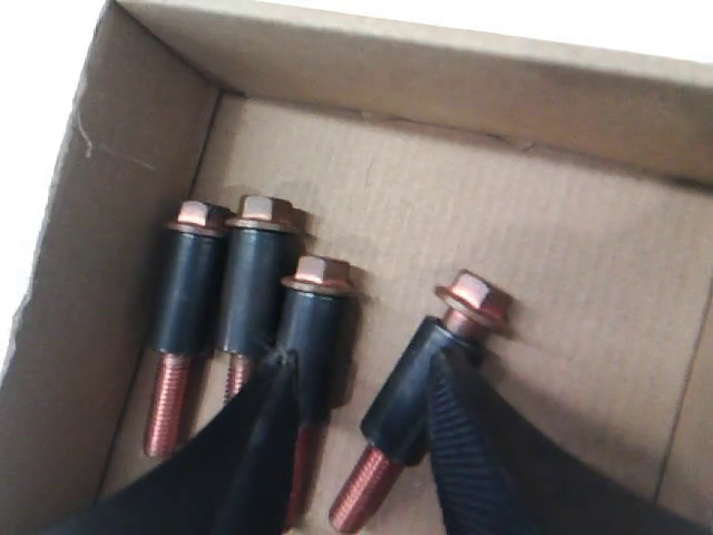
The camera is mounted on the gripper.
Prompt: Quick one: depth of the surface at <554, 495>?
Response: 6.2 centimetres

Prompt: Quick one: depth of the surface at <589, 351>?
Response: 14.0 centimetres

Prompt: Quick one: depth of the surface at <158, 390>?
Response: 16.1 centimetres

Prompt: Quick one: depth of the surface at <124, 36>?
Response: 13.7 centimetres

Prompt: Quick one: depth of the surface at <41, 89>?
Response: 20.3 centimetres

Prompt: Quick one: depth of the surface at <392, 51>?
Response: 11.9 centimetres

